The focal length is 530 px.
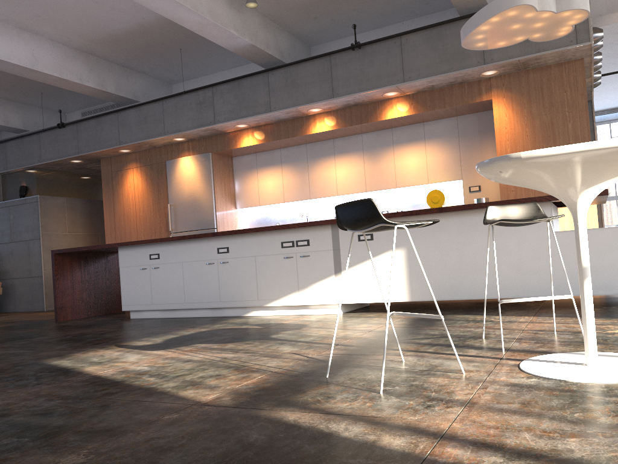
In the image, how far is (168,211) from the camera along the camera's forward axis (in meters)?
9.04

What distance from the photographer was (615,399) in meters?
1.90

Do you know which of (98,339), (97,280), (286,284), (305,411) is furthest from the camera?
(97,280)

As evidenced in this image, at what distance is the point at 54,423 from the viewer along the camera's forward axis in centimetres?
213

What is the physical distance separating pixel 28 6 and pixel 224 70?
3.27 m

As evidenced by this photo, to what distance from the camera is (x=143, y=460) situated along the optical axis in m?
1.64

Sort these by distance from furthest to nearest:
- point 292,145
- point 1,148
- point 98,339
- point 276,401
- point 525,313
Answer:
point 1,148
point 292,145
point 98,339
point 525,313
point 276,401

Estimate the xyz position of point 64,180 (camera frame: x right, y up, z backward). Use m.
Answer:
(-5.33, 1.26, -10.64)

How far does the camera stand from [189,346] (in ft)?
13.0

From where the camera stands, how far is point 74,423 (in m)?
2.11

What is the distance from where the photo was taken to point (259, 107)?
25.4 feet

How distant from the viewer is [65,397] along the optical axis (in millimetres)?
2587

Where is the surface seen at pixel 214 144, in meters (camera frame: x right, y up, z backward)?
(-1.91, 1.62, -8.72)

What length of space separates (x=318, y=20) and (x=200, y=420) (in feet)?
22.3

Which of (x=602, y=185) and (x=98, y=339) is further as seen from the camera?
(x=98, y=339)

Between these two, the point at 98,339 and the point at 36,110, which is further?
the point at 36,110

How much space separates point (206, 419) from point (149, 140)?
24.7 ft

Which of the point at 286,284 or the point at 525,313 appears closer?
the point at 525,313

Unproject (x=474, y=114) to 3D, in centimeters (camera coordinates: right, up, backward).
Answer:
(198, 179, -743)

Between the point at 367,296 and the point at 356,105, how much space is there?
3396 millimetres

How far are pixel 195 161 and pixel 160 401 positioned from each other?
22.8ft

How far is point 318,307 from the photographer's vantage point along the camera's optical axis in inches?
220

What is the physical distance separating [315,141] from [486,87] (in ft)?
9.09
